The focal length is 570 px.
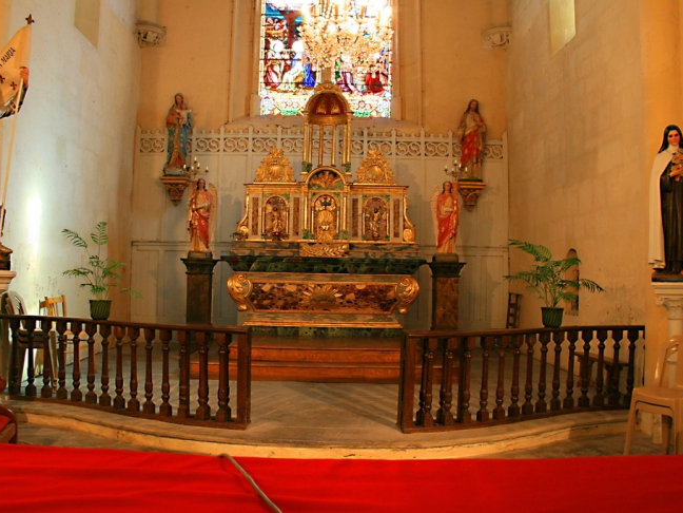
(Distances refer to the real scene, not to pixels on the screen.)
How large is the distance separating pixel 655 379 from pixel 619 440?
785mm

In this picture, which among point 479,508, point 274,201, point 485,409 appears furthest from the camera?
point 274,201

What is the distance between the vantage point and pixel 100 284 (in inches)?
355

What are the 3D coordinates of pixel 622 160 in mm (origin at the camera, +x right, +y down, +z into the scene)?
(3377, -1148, 6909)

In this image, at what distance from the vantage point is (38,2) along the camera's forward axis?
23.6 ft

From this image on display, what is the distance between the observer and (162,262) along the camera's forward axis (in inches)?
428

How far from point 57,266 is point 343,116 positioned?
5.18 m

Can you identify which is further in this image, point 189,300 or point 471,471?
point 189,300

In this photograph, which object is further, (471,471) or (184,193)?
(184,193)

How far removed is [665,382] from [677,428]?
613 millimetres

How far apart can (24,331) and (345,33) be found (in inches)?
205

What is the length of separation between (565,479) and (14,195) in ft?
22.8

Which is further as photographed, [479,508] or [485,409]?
[485,409]

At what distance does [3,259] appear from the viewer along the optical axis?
5.33 m

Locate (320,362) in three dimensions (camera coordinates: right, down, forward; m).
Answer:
(-0.26, 1.33, 7.10)

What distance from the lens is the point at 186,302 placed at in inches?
407

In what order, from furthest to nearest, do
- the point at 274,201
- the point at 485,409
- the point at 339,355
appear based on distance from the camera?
the point at 274,201 → the point at 339,355 → the point at 485,409

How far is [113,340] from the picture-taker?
9.85 metres

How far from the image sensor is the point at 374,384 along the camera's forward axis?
22.4ft

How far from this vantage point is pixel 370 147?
11.1 m

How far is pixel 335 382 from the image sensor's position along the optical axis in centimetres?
687

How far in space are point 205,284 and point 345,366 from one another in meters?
3.54

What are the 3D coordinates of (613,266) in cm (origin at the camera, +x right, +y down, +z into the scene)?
(334, 12, 705)
